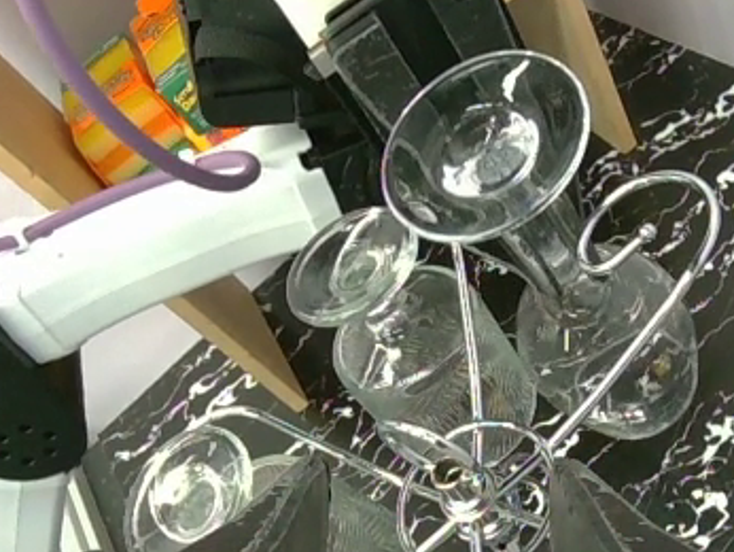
- From where this photo was taken, how far away is point <357, 35> in cm? Return JSON.
- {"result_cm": 30.0}
- What's the camera depth reading for point <628, 3> in cm? Return JSON.
- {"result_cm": 83.7}
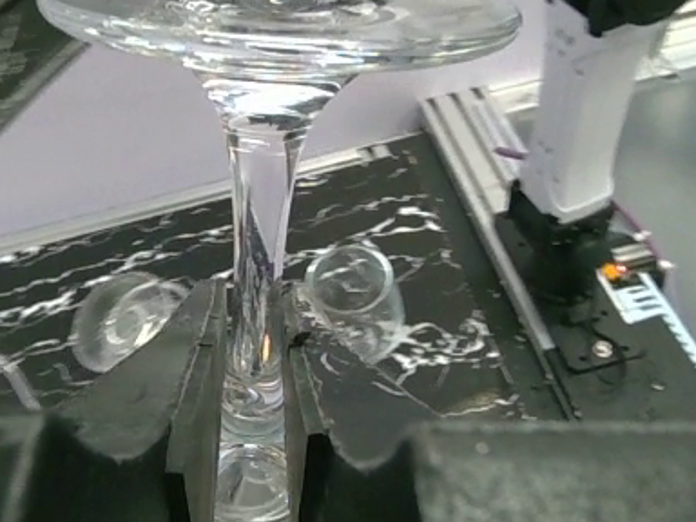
- From where this photo was taken, how far away is point <348, 319> in cm? Return JSON.
- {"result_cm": 53.8}
- What's the camera depth reading for point <15, 42> in cm? Return JSON.
- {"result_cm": 18.2}
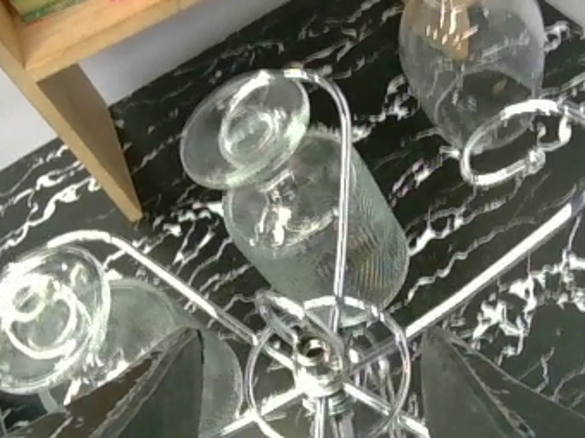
- From where this photo was taken, how far away is point <7, 193> in cm? Return JSON.
- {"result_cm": 80.6}
- What's the camera depth reading for point <518, 339> in cm? Return JSON.
- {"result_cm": 53.9}
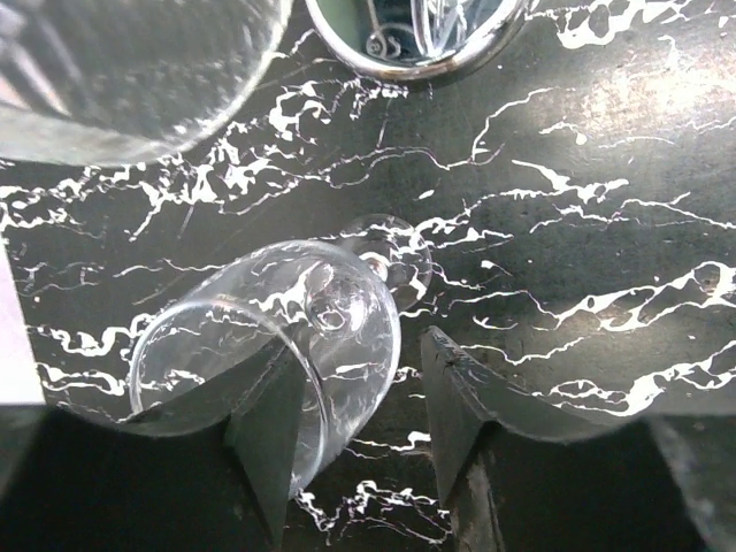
- From where this photo was taken, how far away is point <32, 280> in cm? Return JSON.
- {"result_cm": 42.3}
- What's the camera depth reading for point <543, 22> in cm? Return JSON.
- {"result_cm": 25.4}
